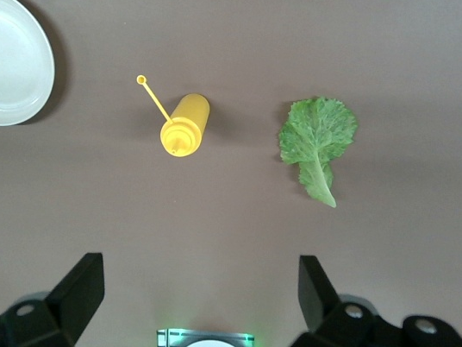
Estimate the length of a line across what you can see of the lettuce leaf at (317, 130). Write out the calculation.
True size ~ 13.8 cm
Endpoints: (303, 184), (327, 98)
Apparent size = sqrt((327 - 303)**2 + (184 - 98)**2) = 89 px
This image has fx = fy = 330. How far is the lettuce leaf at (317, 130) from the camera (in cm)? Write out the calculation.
Distance = focal length * true size / apparent size = 330 * 13.8 / 89 = 51.2 cm
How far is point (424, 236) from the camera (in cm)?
58.2
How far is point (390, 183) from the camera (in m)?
0.550
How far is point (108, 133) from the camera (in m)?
0.533
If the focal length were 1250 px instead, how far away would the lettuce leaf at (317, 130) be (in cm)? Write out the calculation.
Distance = focal length * true size / apparent size = 1250 * 13.8 / 89 = 193.8 cm
